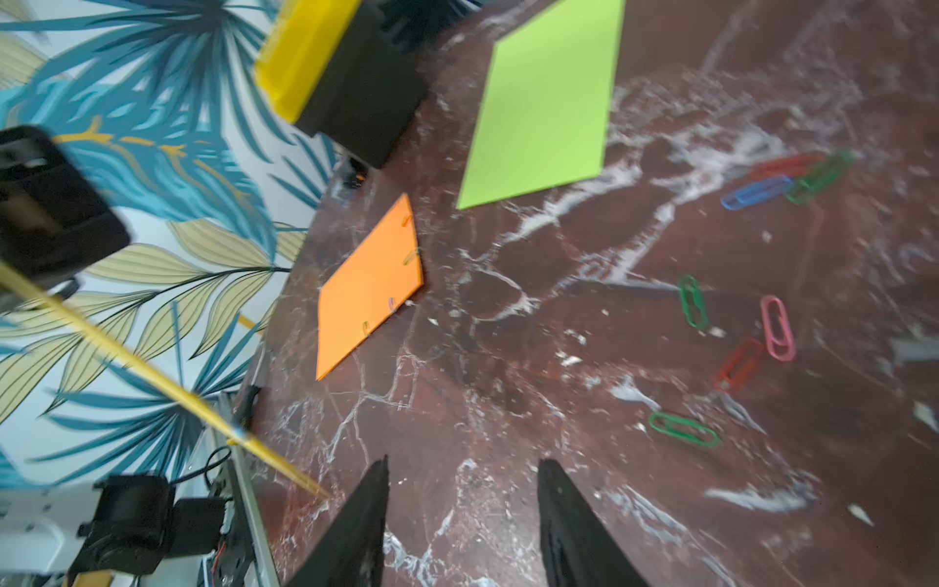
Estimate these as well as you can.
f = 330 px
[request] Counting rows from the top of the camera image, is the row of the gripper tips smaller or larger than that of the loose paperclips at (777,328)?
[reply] larger
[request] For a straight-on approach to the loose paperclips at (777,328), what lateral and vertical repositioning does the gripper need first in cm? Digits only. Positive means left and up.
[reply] (-14.6, 0.4)
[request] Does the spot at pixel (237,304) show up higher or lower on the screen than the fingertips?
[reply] higher
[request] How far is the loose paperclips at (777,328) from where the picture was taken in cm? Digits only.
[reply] 15.3
